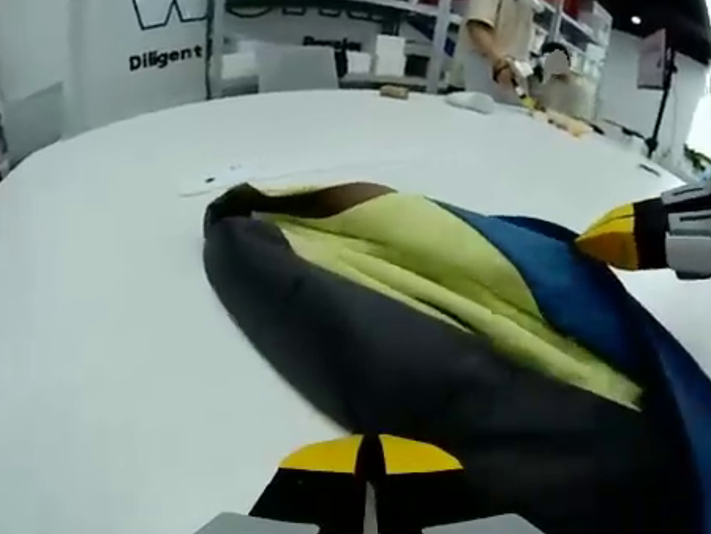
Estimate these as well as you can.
Which one is deeper in the image, the point at (531, 458) or the point at (356, 5)?
Answer: the point at (356, 5)
Find how much deeper the point at (639, 324) is than the point at (405, 444) in this image. [cm]
Answer: 4 cm
Tell me if the point at (261, 21) is beyond 85 cm from the camera.
Answer: yes
please estimate depth for the point at (139, 367)
[cm]
Answer: 14 cm
If I'm looking through this camera, how far away is the point at (376, 68) in cm?
Answer: 199 cm
